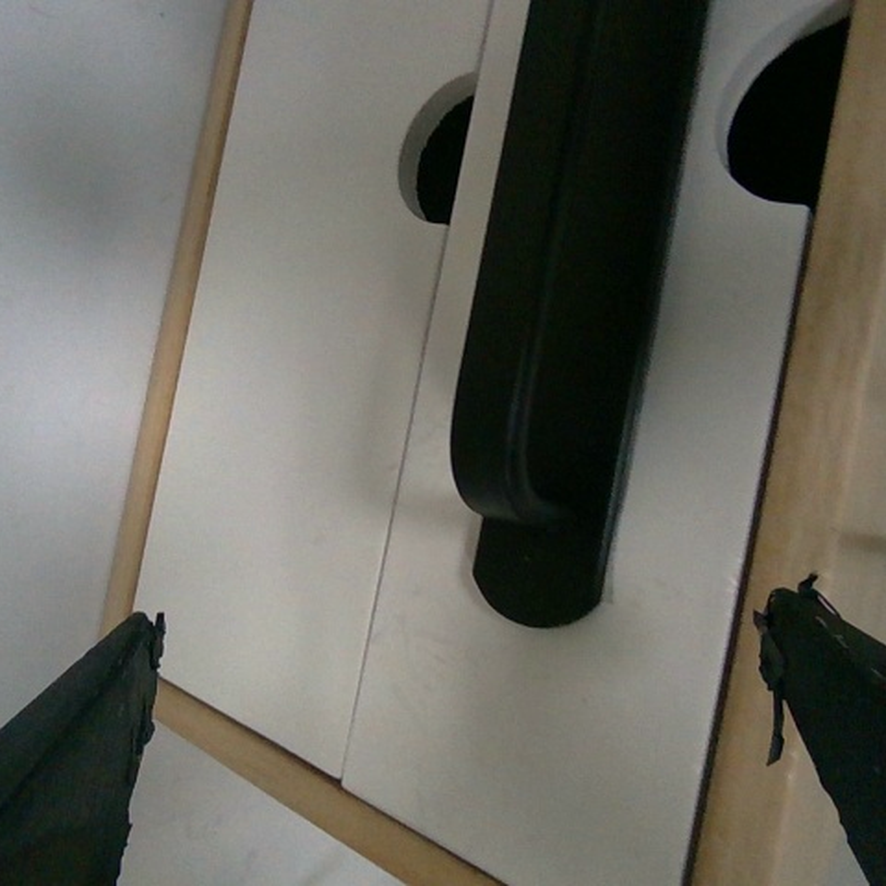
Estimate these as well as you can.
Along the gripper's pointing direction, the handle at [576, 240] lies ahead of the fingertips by 5.6 cm.
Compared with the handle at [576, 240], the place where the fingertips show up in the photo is lower.
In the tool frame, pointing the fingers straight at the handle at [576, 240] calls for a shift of 2.9 cm to the right and 3.7 cm up.
